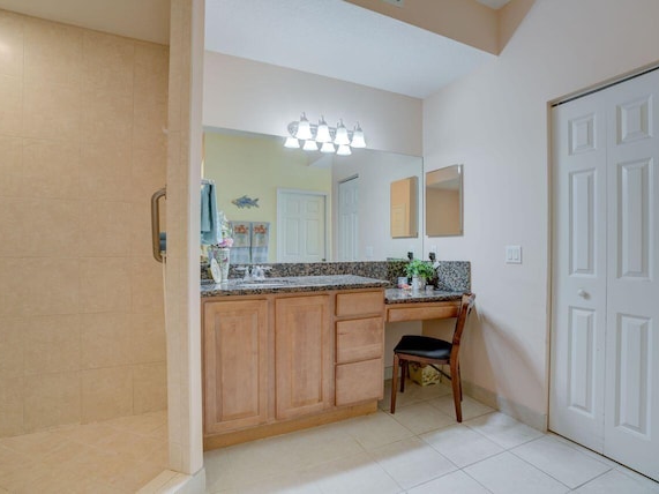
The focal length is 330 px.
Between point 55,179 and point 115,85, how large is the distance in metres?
0.67

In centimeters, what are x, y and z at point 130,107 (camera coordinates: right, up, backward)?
(-125, 87, -209)

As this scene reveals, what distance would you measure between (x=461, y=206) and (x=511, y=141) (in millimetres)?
584

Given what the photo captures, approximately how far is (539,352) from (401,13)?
7.35 feet

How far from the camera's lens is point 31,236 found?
75.2 inches

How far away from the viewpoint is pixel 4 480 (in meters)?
1.50

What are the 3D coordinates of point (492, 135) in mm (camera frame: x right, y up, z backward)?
(1165, 796, -2319)

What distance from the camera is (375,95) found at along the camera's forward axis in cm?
279

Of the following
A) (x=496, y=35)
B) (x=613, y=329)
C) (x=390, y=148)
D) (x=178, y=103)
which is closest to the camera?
(x=178, y=103)

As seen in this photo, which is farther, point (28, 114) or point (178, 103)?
point (28, 114)

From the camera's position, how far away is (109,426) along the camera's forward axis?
197 centimetres

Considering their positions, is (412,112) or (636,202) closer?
(636,202)

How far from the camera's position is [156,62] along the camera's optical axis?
2151 millimetres

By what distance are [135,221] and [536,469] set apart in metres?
2.66

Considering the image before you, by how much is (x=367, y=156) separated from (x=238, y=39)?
4.15ft

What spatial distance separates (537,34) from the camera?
6.63 ft

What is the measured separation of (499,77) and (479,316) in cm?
172

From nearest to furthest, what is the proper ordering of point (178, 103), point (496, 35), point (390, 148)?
point (178, 103) < point (496, 35) < point (390, 148)

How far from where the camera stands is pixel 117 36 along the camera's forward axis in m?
2.06

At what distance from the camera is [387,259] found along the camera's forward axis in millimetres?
2881

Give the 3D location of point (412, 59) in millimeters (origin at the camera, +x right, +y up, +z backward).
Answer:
(597, 1342, -2334)

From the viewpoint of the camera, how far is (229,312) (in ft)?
5.88

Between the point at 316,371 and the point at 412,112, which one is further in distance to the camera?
the point at 412,112
